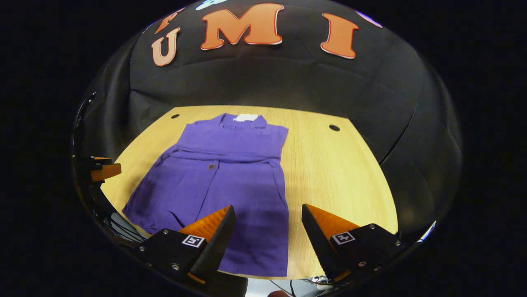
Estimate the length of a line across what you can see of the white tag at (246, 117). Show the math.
Actual span ~ 9.8 cm
Edge pixels: (234, 117), (257, 117)
Span in the image = 257 - 234 = 23 px
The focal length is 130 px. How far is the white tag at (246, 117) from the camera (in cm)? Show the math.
Depth = focal length * actual span / span in the image = 130 * 9.8 / 23 = 55.4 cm
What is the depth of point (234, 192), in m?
0.264
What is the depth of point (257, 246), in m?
0.174
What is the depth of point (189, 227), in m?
0.086
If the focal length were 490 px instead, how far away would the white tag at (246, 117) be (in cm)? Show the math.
Depth = focal length * actual span / span in the image = 490 * 9.8 / 23 = 208.8 cm
